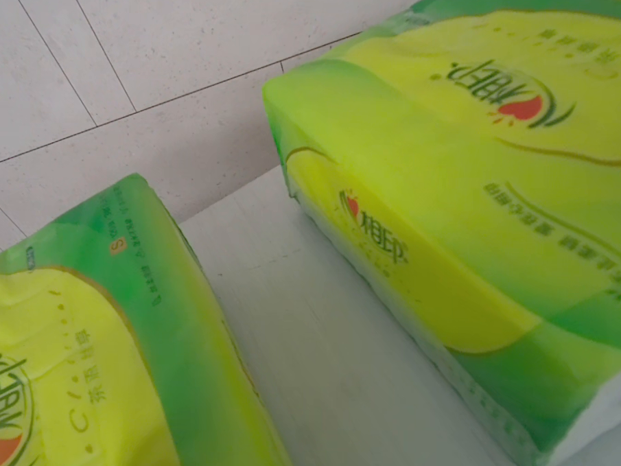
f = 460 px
> What is the true 3D distance from the spot at pixel <351, 243> to the green pack at <79, 386> (cm)?
~10 cm
> How far does the green pack at <79, 386> lie from the point of view of this shot (cm)?
~11 cm
> Looking at this photo, what's the depth of the spot at pixel <558, 221> (cm)?
~11 cm
> Say the depth of the spot at pixel <351, 243>. In cm, please.
~17 cm
> From the camera's point of view, is the spot at pixel <337, 41> or the spot at pixel <602, 27> farther away?
the spot at pixel <337, 41>
> Depth estimate for the spot at pixel <178, 292>, please. In cm, please.
~12 cm
> Find the depth of the spot at pixel <529, 44>. In cm, please.
~15 cm
> Give me the depth of the spot at pixel <607, 78>. In cm, please.
~14 cm
